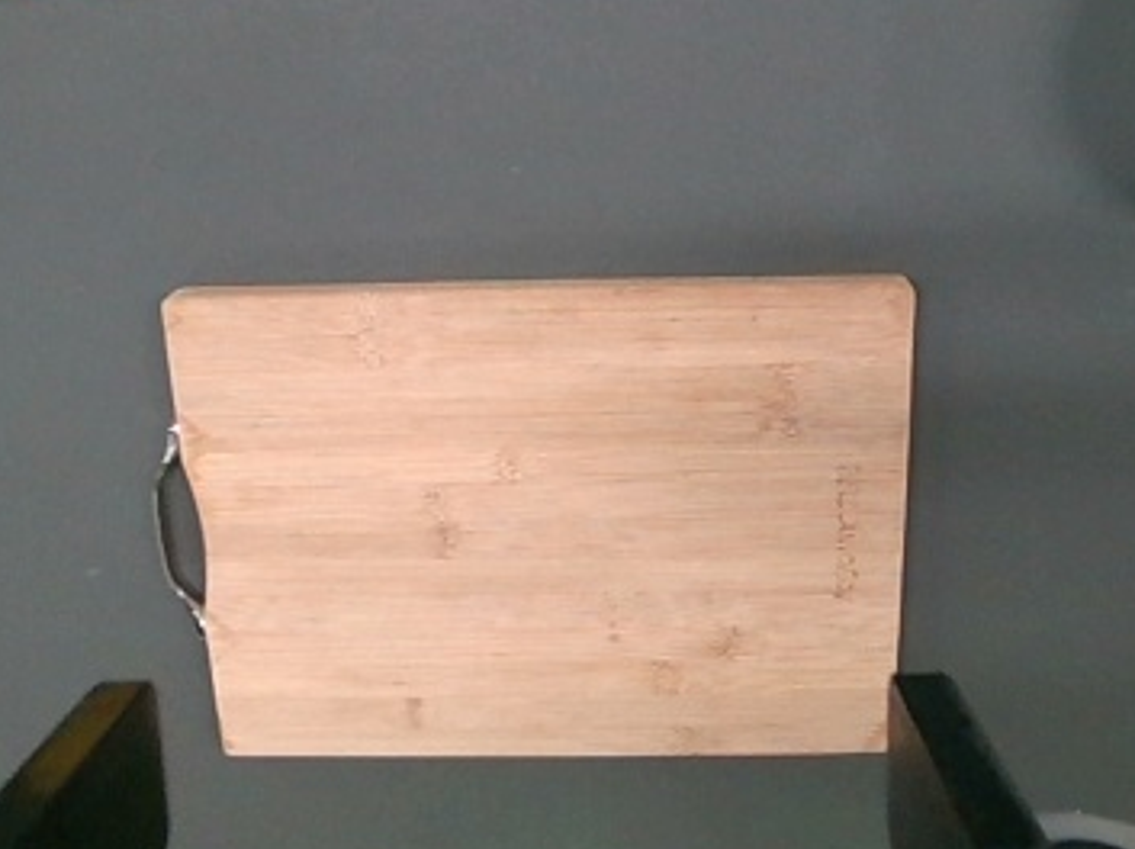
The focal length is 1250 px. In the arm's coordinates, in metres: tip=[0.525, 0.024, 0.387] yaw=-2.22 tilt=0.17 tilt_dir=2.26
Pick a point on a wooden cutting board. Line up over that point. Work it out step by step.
Wooden cutting board: at (516, 516)
Going straight down, the gripper lands at: (619, 201)
Offset right in the picture ≈ -0.049 m
Offset up in the picture ≈ -0.147 m
Picture right, in the arm's axes = (cos(yaw), sin(yaw)) = (cos(-2.22), sin(-2.22)) = (-0.605, -0.797)
Picture up, in the arm's axes = (-sin(yaw), cos(yaw)) = (0.797, -0.605)
Move = offset right × picture right + offset up × picture up = -0.049 × (-0.605, -0.797) + (-0.147) × (0.797, -0.605) = (-0.088, 0.128) m
Goal = tip + move = (0.525, 0.024) + (-0.088, 0.128) = (0.437, 0.152) m
Distance to move = √((-0.088)² + 0.128²) = 0.155 m
Lined up before moving (within 0.02 m)? 0.155 ≥ 0.02, so no
